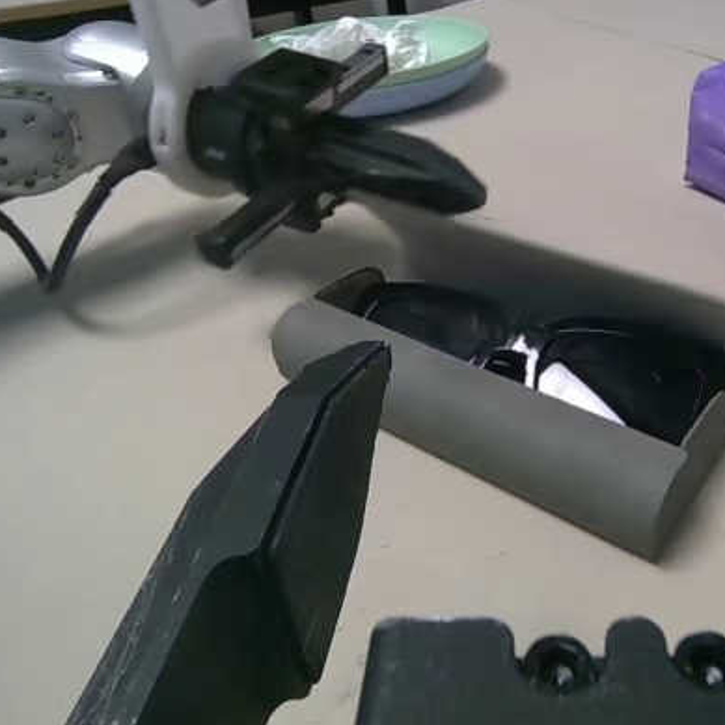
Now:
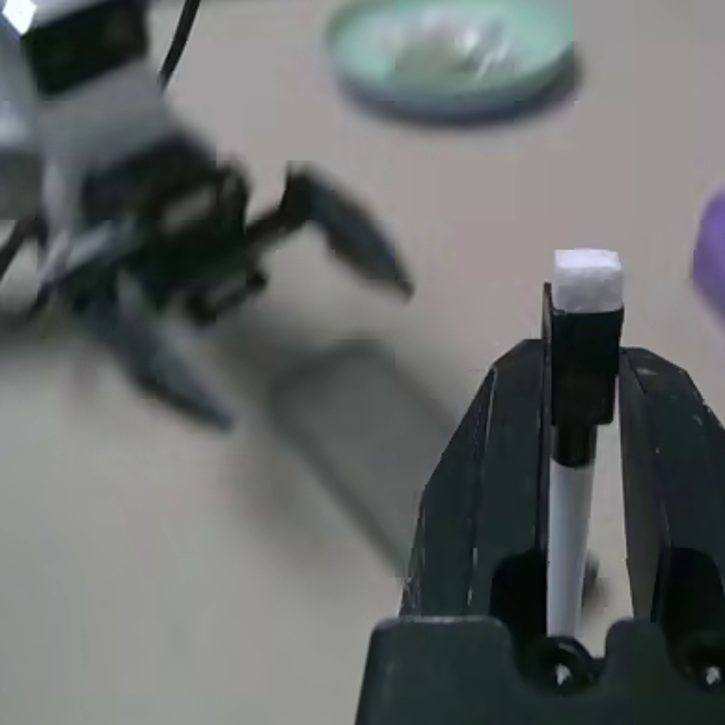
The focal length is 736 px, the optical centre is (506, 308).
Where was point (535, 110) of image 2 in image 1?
[468, 98]
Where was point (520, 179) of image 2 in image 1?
[476, 143]
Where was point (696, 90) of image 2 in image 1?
[616, 65]
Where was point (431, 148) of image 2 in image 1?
hidden
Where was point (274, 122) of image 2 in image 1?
hidden
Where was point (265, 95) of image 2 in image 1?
hidden
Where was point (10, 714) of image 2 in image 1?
out of view
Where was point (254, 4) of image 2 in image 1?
hidden
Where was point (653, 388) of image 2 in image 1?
on the gripper
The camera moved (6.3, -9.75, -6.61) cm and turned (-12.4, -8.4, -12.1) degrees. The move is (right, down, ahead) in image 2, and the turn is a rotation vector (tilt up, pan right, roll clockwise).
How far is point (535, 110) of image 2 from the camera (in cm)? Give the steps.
Match in image 1: (468, 98)
Lens distortion: small
Corrected for the turn = (468, 98) rotated by (12.4, 8.4, 12.1) degrees = (645, -82)
Disparity in y = -82 - 110 = -192 px
Pixels from centre = -82 - 308 = -390 px
Depth = (focal length * move down - pixels from centre * move ahead) / disparity = (736 * (-9.75) - (-390) * (-6.61)) / (-192) = (-7176 - 2577.9) / (-192) = -9753.9 / (-192) = 50.8 cm
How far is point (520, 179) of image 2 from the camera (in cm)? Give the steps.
Match in image 1: (476, 143)
Lens distortion: small
Corrected for the turn = (476, 143) rotated by (12.4, 8.4, 12.1) degrees = (642, -28)
Disparity in y = -28 - 179 = -207 px
Pixels from centre = -28 - 308 = -336 px
Depth = (focal length * move down - pixels from centre * move ahead) / disparity = (736 * (-9.75) - (-336) * (-6.61)) / (-207) = (-7176 - 2220.96) / (-207) = -9396.96 / (-207) = 45.4 cm
